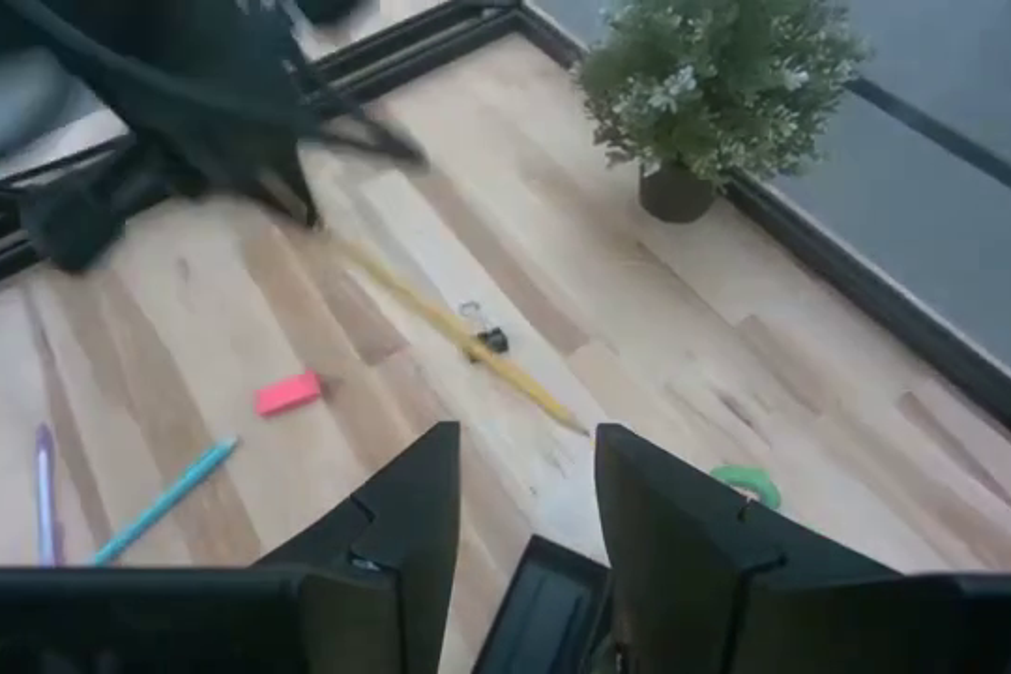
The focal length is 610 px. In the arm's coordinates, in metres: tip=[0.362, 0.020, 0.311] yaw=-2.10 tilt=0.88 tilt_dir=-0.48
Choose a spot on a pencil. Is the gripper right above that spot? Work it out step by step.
Pencil: at (461, 337)
Where the gripper would land: (519, 620)
Error right in the picture ≈ -0.041 m
Error up in the picture ≈ 0.216 m
Picture right, in the arm's axes = (cos(yaw), sin(yaw)) = (cos(-2.10), sin(-2.10)) = (-0.505, -0.863)
Picture up, in the arm's axes = (-sin(yaw), cos(yaw)) = (0.863, -0.505)
Move = error right * picture right + error up * picture up = -0.041 * (-0.505, -0.863) + 0.216 * (0.863, -0.505) = (0.207, -0.074) m
New position = tip + move = (0.362, 0.020) + (0.207, -0.074) = (0.569, -0.054) m
Length of the move = sqrt(0.207^2 + (-0.074)^2) = 0.220 m
Lined up (within 0.02 m)? 0.220 >= 0.02, so no
